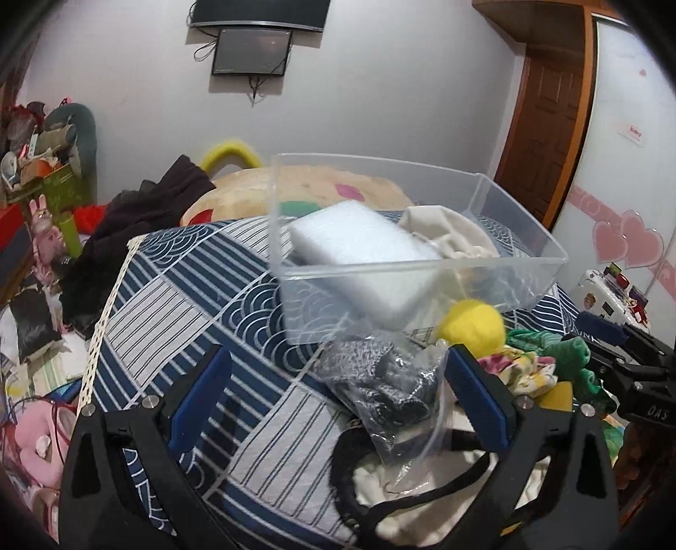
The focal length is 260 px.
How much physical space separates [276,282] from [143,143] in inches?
60.10

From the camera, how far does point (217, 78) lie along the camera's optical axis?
0.976 metres

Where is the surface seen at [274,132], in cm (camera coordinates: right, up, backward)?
(-36.5, 80.4, -129.0)

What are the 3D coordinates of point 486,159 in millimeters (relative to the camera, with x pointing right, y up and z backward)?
(1294, 1001, -1848)

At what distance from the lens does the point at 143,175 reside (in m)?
1.128

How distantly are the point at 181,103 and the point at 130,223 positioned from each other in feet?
3.069

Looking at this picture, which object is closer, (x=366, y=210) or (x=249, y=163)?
(x=366, y=210)

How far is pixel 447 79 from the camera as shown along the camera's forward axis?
4.338ft

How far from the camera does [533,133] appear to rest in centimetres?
139.6

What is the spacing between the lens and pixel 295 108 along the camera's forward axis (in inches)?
48.79

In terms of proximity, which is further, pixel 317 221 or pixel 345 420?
pixel 317 221

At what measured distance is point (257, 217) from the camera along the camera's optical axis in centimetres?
26.6

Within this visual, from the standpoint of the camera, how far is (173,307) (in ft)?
0.535

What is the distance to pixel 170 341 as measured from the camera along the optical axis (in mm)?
144

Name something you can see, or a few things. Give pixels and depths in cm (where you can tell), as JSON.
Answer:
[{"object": "clear bag", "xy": [380, 389]}, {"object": "clear plastic bin", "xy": [423, 271]}, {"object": "green knit glove", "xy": [566, 360]}, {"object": "wardrobe door", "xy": [625, 127]}, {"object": "white foam block", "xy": [359, 241], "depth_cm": 20.0}, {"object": "floral cloth", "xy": [524, 368], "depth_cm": 9.6}]

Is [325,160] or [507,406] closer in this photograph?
[507,406]

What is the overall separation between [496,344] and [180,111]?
5.217 feet

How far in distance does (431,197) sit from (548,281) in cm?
16.3
